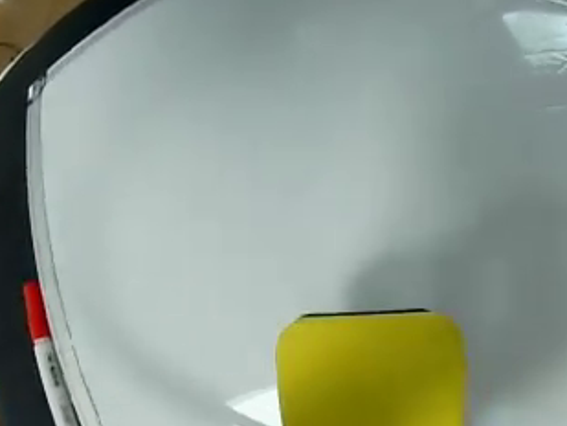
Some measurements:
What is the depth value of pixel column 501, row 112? ~0.155 m
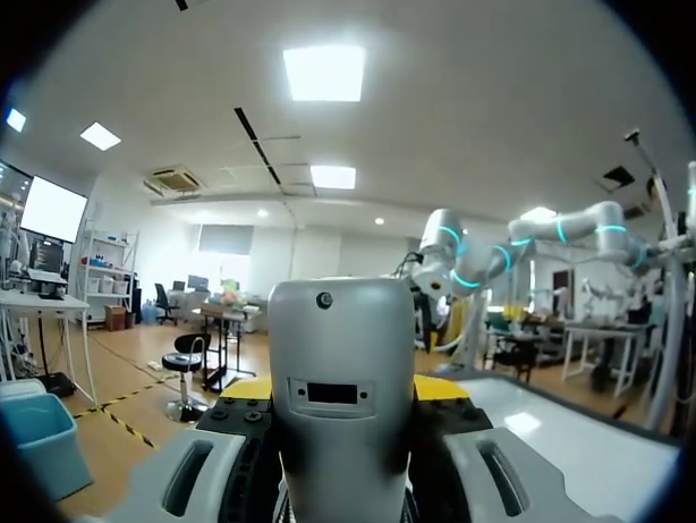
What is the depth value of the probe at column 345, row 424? ~0.063 m
